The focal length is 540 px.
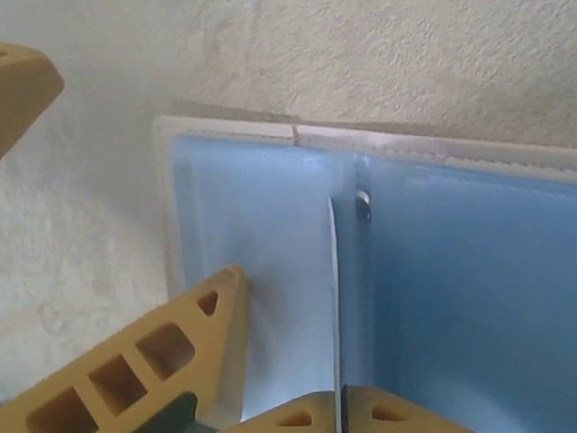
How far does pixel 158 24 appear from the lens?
0.171 m

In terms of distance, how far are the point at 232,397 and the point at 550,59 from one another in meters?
0.095

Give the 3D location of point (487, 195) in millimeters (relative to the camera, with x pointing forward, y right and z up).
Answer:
(91, 35, 4)

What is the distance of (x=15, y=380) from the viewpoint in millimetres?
429

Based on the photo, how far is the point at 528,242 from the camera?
8.7cm

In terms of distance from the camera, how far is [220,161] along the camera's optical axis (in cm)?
14.9

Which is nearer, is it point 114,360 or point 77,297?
point 114,360

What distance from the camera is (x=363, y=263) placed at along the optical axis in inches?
4.57

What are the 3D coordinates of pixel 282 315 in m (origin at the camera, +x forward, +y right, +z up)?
(0.142, -0.001, -0.026)

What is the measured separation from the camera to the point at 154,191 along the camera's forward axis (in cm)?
19.5

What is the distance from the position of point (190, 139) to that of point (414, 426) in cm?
11.2

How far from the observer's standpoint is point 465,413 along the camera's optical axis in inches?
4.05

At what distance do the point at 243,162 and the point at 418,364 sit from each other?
6.7 centimetres

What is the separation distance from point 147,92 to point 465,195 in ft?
0.411

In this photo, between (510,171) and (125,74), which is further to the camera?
(125,74)

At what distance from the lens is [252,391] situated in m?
0.159

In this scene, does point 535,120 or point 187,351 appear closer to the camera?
point 535,120

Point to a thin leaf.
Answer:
[335,311]
